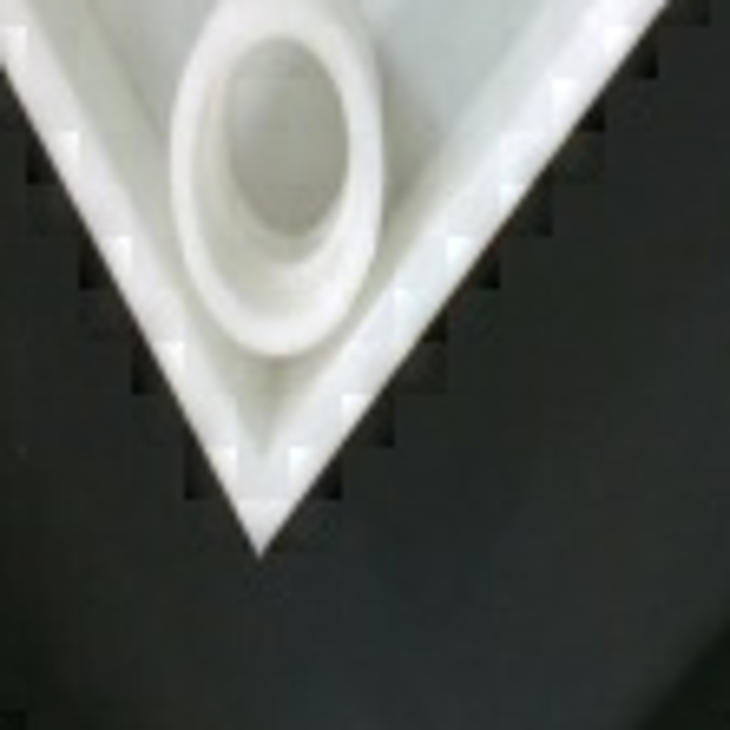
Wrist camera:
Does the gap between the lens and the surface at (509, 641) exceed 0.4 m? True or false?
false
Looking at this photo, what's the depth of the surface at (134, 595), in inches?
about 7.7 in
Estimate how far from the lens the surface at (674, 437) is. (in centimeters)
about 19.3 cm
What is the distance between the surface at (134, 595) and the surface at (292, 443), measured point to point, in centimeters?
about 5.2 cm
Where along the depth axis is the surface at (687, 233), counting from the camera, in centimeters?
about 18.6 cm
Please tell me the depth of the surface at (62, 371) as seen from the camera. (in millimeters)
about 189 mm
